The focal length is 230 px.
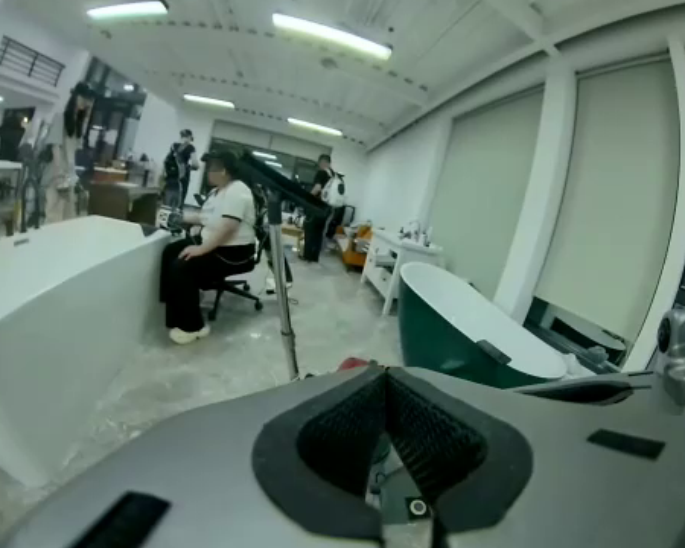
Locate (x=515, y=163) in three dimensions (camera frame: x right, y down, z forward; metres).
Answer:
(1.546, -0.998, 1.576)

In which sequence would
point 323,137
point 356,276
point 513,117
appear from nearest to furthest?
point 513,117 < point 356,276 < point 323,137

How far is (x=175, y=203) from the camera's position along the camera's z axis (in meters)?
2.765

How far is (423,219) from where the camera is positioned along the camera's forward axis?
2945 mm

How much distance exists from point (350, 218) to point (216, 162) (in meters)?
5.032

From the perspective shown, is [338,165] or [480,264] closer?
[480,264]

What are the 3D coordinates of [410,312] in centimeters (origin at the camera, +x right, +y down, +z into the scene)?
(42.7, 25.4, 142.0)

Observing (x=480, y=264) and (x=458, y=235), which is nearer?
(x=480, y=264)

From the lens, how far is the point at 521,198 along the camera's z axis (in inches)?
59.57

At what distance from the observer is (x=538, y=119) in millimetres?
1295

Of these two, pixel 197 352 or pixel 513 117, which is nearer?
pixel 197 352

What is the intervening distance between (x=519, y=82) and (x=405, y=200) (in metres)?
2.236

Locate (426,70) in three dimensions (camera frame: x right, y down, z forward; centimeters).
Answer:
(95.2, -251.0, 207.8)

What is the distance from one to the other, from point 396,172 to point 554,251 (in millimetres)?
3197

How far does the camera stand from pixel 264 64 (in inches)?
112.16

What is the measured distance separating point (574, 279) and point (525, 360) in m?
0.674

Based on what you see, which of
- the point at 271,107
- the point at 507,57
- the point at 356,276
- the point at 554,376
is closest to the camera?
the point at 554,376

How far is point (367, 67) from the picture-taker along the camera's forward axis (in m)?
2.364

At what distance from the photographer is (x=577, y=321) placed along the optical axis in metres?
1.291

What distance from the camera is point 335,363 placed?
1510 mm

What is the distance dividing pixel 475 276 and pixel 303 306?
1.681m

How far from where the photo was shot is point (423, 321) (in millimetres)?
1301

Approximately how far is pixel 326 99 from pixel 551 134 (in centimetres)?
414.3
